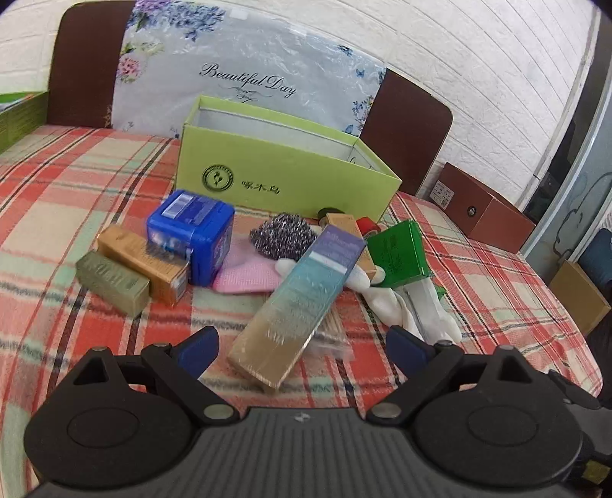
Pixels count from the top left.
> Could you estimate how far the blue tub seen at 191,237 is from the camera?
18.9cm
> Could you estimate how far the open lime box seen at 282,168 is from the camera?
30.5cm
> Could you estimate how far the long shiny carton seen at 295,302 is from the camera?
19.2cm
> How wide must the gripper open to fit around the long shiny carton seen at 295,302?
3.8cm
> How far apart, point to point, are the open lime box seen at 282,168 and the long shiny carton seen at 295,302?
17.2cm
